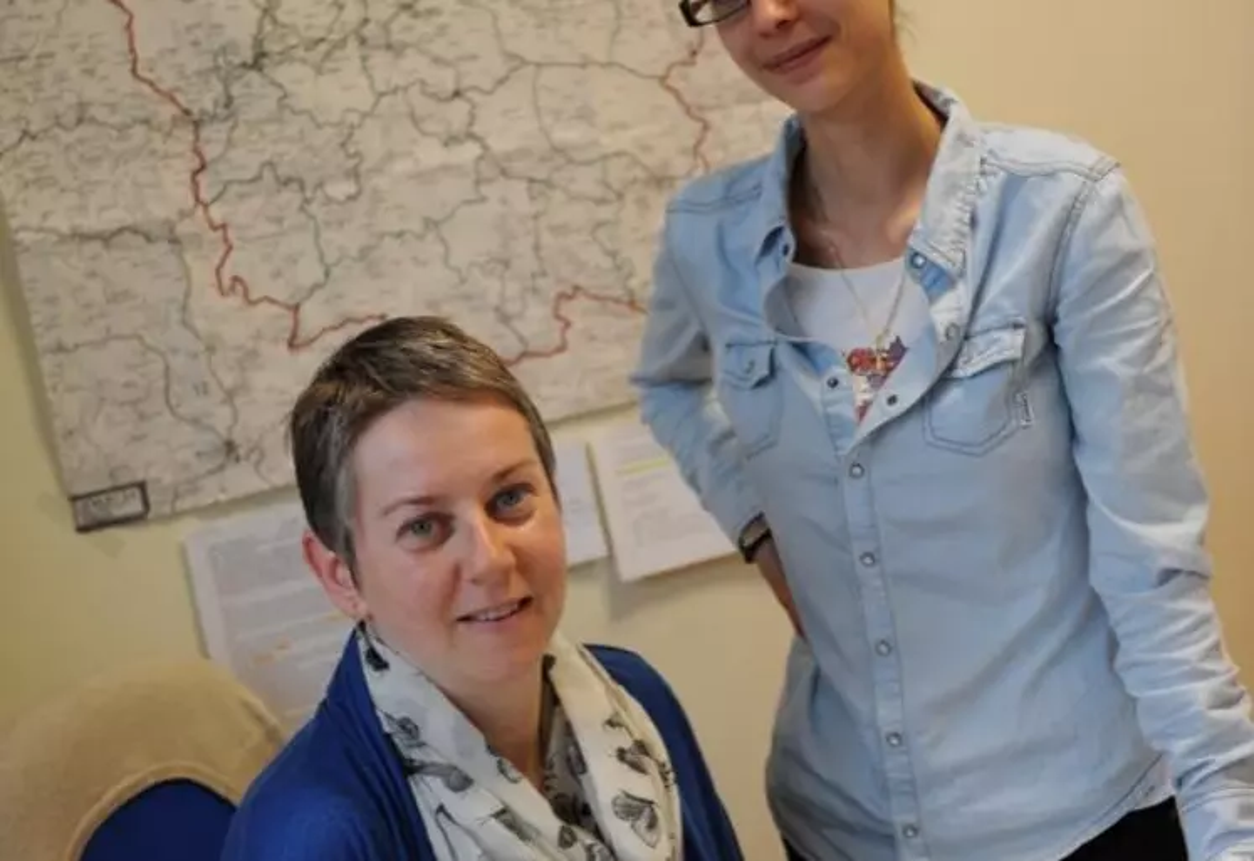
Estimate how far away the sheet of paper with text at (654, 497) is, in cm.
199.1
